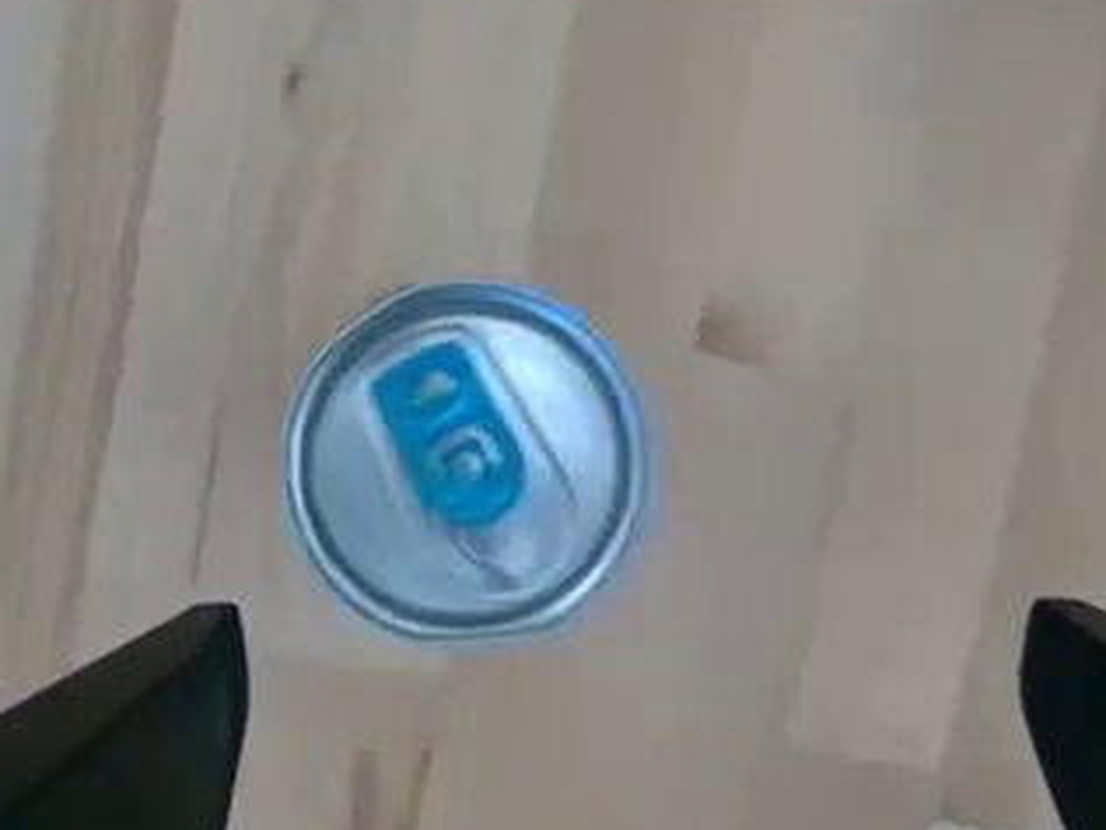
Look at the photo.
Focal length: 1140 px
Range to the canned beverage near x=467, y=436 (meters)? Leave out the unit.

0.288

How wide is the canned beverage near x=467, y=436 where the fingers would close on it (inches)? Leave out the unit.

3.6

